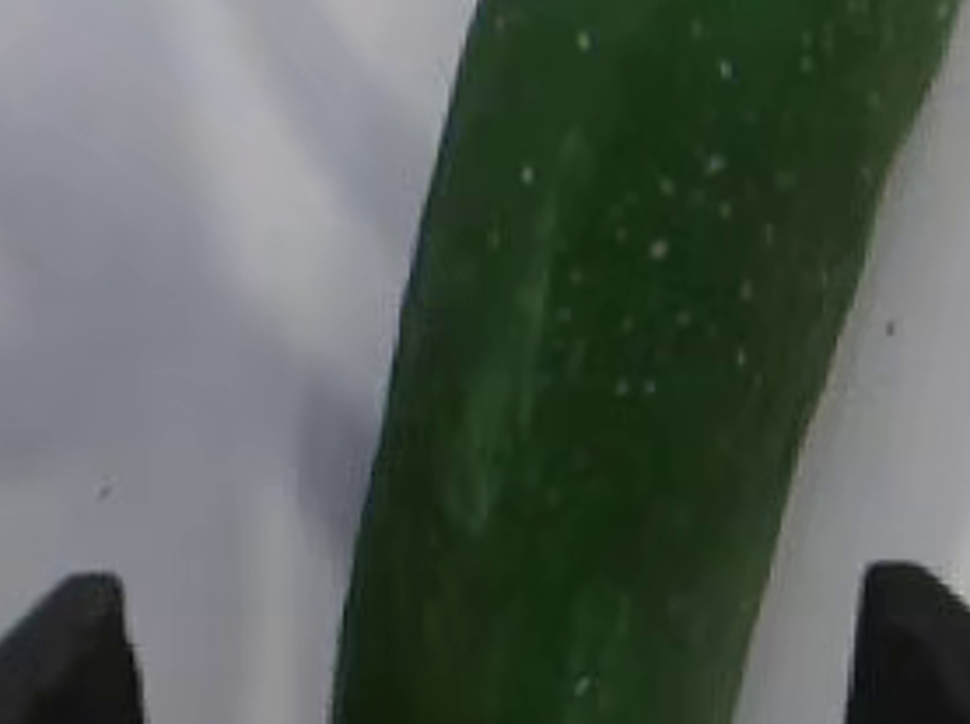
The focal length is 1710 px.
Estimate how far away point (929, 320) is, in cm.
19.3
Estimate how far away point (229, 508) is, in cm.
23.2
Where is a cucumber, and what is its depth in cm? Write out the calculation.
Pixel: (663, 358)
Edge pixels: (410, 279), (816, 403)
Apparent span = √((816 - 410)² + (403 - 279)²) = 425 px
Actual span ≈ 4.3 cm
Depth = focal length · actual span / apparent span = 1710 · 4.3 / 425 = 17.3 cm
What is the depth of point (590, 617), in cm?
17.1
